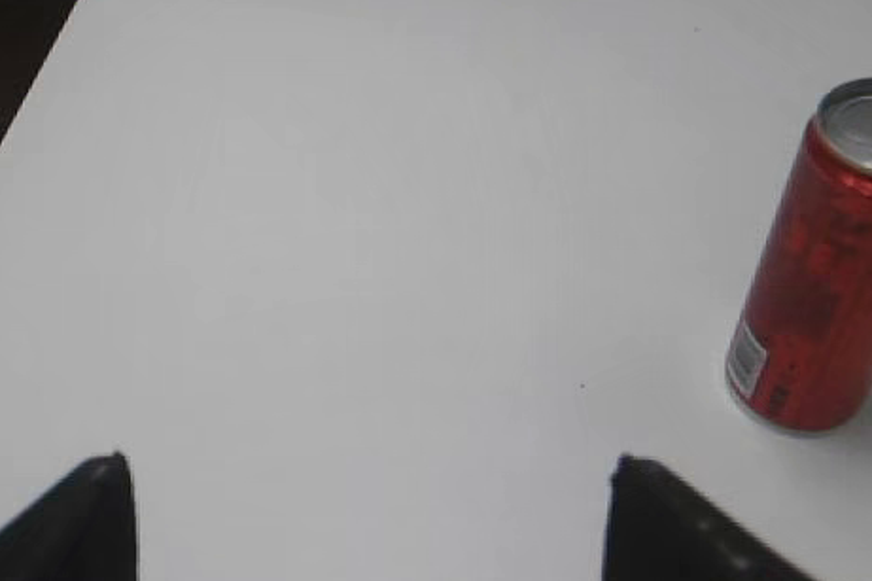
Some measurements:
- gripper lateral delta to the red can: 0.166 m right
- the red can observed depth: 0.309 m
